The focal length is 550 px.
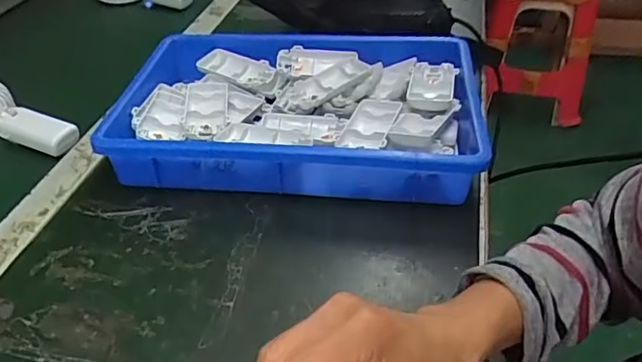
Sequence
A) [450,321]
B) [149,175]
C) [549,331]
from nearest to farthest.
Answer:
[450,321] → [549,331] → [149,175]

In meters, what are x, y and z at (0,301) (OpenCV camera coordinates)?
(-0.264, 0.099, 0.434)

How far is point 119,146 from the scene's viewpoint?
510 millimetres

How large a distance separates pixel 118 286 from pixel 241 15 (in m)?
0.61

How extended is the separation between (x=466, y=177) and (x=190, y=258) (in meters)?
0.25

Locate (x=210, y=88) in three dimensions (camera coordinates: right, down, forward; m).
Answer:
(-0.128, -0.107, 0.632)

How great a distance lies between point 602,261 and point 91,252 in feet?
1.35

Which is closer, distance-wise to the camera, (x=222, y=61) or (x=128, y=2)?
(x=222, y=61)

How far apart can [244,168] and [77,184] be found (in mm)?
183

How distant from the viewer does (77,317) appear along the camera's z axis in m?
0.43

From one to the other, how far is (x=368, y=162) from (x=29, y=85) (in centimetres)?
83.0

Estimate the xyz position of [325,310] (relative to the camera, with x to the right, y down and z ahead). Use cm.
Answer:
(0.2, 6.8, 28.9)

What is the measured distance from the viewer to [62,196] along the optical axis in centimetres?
54.0

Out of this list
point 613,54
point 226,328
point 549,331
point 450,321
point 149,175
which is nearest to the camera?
point 450,321

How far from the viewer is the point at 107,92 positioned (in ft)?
3.50

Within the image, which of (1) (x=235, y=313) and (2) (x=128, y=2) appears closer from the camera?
(1) (x=235, y=313)

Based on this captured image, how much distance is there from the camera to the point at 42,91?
3.384ft

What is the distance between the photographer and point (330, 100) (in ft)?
1.99

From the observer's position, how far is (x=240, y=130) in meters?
0.56

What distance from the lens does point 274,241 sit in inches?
19.31

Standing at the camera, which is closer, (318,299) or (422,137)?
(318,299)

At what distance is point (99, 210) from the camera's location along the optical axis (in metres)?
0.53

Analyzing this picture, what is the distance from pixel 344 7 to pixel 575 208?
1.472 feet
